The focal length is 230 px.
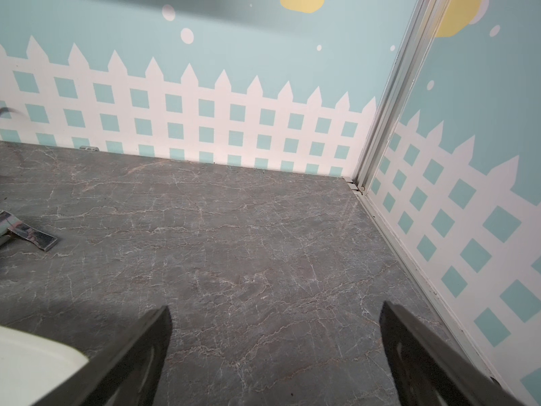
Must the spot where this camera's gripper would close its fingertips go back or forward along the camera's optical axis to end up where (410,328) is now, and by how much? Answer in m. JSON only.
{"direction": "back", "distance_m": 0.024}

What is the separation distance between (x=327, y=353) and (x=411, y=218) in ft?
0.91

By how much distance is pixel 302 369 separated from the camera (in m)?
0.20

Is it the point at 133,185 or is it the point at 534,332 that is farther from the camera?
the point at 133,185

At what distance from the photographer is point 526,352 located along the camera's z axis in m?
0.23

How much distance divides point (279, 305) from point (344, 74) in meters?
0.41

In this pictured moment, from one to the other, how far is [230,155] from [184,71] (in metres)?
0.17

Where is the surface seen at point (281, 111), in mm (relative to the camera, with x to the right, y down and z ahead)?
(24, -177, 467)

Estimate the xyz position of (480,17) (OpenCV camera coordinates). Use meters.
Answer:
(0.278, -0.228, 0.286)

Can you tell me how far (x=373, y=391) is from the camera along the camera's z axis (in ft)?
0.63

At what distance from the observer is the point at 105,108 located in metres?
0.44

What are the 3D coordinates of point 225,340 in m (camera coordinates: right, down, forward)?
(-0.040, 0.114, 0.207)

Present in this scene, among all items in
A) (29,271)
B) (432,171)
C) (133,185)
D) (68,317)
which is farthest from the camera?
(133,185)

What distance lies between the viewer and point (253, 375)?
7.44 inches

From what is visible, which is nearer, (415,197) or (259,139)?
(415,197)

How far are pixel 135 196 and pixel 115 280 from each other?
0.482ft

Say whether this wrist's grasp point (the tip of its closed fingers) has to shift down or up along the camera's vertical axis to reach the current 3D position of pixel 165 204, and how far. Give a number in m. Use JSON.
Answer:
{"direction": "up", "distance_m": 0.047}

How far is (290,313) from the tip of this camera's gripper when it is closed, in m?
0.15

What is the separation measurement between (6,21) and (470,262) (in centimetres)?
75.2

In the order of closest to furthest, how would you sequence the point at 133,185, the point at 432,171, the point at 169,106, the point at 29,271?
1. the point at 29,271
2. the point at 432,171
3. the point at 133,185
4. the point at 169,106

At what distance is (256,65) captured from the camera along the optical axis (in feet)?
1.38

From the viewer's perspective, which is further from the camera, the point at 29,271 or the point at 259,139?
the point at 259,139

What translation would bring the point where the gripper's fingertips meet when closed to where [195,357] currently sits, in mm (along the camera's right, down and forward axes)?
(-64, 71, 97)

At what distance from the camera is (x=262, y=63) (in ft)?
1.37

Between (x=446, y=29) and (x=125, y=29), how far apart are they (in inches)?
20.35

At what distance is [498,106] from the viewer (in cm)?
25.8

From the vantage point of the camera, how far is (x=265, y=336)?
0.21 metres
